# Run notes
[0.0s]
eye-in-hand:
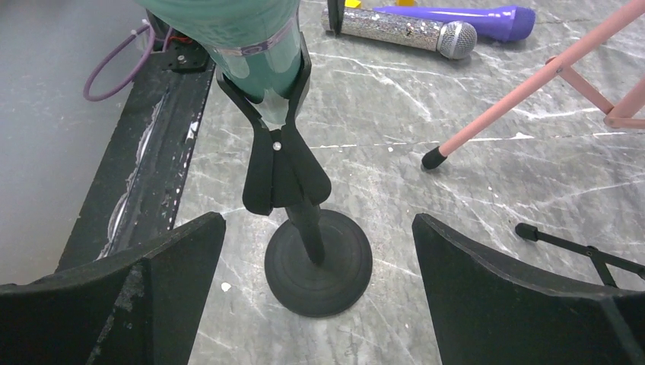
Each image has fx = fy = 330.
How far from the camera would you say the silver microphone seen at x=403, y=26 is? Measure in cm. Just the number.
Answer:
47.4
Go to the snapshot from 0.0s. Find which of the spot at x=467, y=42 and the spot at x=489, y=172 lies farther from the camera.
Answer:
spot at x=467, y=42
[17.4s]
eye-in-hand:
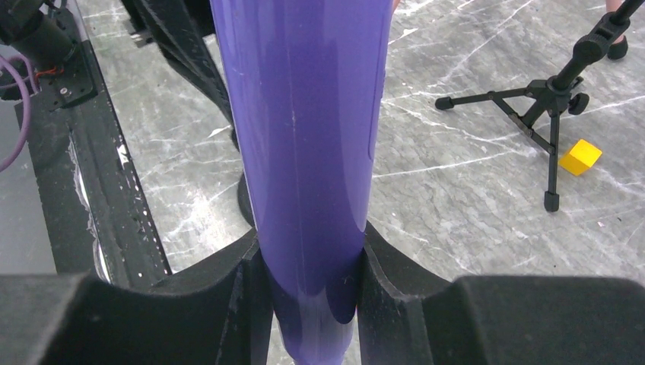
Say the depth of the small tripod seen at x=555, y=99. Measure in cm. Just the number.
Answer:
31.8
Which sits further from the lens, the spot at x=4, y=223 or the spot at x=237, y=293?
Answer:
spot at x=4, y=223
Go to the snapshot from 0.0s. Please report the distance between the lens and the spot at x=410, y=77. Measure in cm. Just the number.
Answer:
47.2
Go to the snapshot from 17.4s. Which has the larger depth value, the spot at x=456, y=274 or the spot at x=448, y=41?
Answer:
spot at x=448, y=41
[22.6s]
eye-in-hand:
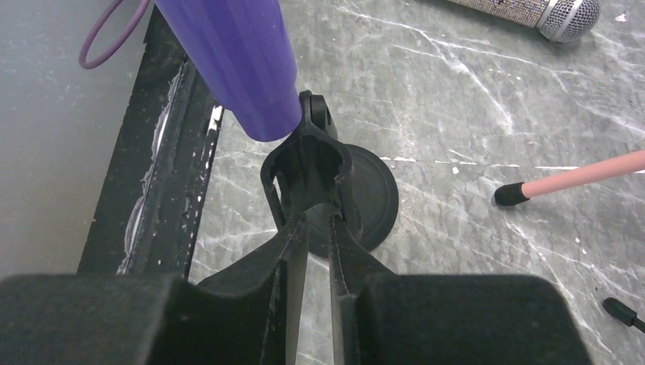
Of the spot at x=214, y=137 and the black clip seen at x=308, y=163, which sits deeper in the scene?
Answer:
spot at x=214, y=137
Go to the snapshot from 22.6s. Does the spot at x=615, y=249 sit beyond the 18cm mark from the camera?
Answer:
Yes
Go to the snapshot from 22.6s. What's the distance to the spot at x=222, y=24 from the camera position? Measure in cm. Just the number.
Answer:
8.3
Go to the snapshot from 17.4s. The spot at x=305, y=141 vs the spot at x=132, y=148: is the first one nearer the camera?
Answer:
Yes
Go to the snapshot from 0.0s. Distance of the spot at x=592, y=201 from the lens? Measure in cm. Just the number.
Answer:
35.4
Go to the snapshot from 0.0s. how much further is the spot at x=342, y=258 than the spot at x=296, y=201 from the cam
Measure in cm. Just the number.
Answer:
17.8
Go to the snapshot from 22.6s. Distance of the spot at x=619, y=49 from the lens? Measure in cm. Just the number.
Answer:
34.8
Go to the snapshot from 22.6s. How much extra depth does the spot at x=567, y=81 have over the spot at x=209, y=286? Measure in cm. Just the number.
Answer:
26.9
